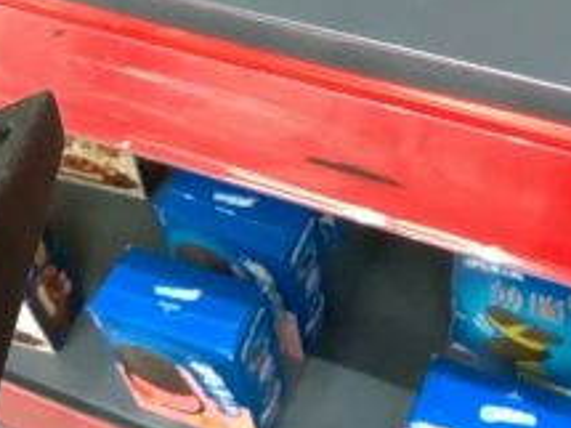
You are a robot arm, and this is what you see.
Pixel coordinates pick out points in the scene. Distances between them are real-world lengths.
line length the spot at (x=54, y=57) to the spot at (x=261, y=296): 0.28 m
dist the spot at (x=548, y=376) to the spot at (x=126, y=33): 0.41 m
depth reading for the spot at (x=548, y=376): 0.55 m
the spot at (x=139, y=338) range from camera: 0.52 m
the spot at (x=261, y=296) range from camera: 0.52 m
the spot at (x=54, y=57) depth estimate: 0.26 m
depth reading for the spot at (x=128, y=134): 0.26 m
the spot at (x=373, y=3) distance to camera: 0.23 m
